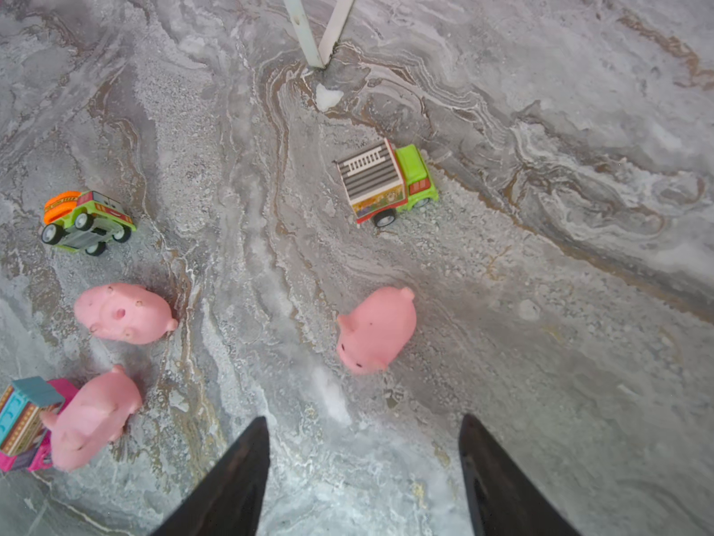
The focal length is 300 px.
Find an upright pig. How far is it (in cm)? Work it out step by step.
Location: (376, 329)
Endpoints: (339, 357), (414, 307)
Size in the image = √((414 - 339)² + (357 - 307)²) = 90 px
Actual size ≈ 4.4 cm
Depth = focal length × actual size / size in the image = 300 × 4.4 / 90 = 14.7 cm
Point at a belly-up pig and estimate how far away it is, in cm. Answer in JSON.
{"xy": [123, 313], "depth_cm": 17.7}
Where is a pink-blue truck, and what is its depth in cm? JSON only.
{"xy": [23, 421], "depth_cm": 16.4}
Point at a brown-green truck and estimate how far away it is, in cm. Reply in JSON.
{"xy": [387, 183], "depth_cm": 14.7}
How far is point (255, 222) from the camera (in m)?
0.20
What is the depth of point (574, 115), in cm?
17.5
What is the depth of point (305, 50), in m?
0.20
